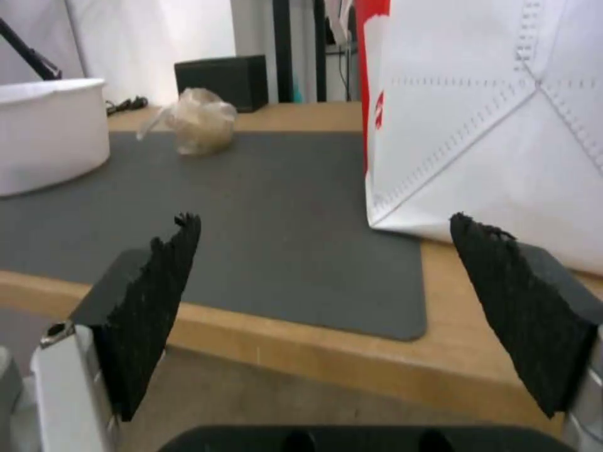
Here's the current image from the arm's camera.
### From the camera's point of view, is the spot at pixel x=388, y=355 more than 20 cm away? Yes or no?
no

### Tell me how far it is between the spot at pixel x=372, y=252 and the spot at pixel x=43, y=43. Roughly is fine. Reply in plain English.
My estimate is 119 cm.

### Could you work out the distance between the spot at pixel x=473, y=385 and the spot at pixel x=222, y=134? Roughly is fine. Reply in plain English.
Estimated: 42 cm.

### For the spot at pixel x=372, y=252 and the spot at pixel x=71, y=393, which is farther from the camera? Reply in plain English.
The spot at pixel x=372, y=252 sits farther back.

